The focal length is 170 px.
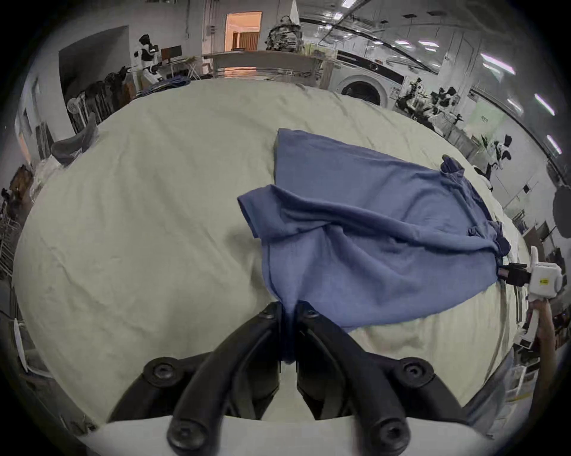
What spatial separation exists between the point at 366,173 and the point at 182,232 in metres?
0.261

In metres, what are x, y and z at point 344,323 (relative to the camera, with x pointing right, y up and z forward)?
(0.057, -0.093, 0.141)

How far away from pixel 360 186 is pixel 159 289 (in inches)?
10.57

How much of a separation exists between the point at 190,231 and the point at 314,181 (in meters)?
0.159

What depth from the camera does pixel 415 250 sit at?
0.611 ft

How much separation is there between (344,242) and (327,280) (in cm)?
4.4

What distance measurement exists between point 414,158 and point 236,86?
627 mm

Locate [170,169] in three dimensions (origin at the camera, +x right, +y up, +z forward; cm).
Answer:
(-15.9, 8.2, 19.0)

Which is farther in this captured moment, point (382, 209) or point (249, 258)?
point (382, 209)

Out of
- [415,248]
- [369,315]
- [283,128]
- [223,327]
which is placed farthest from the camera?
[283,128]

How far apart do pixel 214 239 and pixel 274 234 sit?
2.28 inches

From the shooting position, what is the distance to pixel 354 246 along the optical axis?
0.168 meters

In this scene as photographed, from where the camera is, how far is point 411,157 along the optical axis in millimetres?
325

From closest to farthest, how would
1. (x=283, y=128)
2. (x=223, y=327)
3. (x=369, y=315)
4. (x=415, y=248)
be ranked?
(x=223, y=327)
(x=369, y=315)
(x=415, y=248)
(x=283, y=128)

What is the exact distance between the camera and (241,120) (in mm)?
282

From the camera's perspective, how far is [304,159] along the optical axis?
0.757 ft

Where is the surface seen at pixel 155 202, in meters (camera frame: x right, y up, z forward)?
(-0.154, 0.031, 0.161)

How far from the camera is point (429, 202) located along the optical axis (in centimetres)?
23.2

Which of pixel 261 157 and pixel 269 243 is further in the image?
pixel 261 157

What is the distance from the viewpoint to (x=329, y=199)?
20.1 cm

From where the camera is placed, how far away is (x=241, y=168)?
0.678ft

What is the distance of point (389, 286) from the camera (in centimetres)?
15.7

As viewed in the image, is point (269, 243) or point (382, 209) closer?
point (269, 243)
